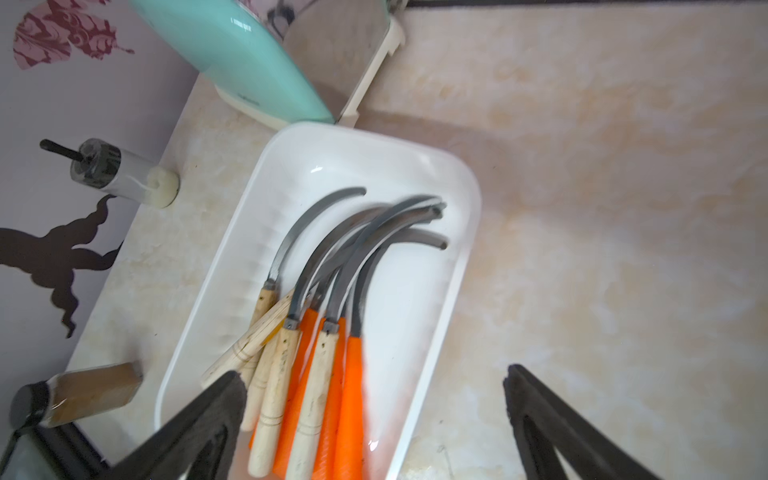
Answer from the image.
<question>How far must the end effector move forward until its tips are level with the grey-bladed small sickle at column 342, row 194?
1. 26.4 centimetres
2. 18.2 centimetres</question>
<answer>1</answer>
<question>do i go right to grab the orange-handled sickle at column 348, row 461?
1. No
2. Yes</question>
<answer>1</answer>
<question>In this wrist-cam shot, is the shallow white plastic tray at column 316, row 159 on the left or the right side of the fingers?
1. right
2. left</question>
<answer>2</answer>
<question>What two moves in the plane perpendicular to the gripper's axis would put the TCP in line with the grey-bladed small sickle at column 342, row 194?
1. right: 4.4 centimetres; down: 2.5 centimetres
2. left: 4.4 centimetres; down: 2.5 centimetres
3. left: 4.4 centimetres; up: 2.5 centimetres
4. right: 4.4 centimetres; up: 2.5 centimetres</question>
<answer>2</answer>
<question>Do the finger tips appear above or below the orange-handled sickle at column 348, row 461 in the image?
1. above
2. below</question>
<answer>1</answer>
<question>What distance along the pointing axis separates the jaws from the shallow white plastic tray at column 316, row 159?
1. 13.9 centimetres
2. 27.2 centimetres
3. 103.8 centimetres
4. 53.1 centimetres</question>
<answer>2</answer>
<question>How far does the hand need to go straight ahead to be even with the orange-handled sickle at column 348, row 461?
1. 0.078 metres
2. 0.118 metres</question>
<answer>1</answer>
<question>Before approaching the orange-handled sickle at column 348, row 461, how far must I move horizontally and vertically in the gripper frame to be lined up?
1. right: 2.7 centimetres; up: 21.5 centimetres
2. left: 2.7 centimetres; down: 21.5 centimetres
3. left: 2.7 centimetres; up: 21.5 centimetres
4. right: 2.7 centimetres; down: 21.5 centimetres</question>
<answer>2</answer>
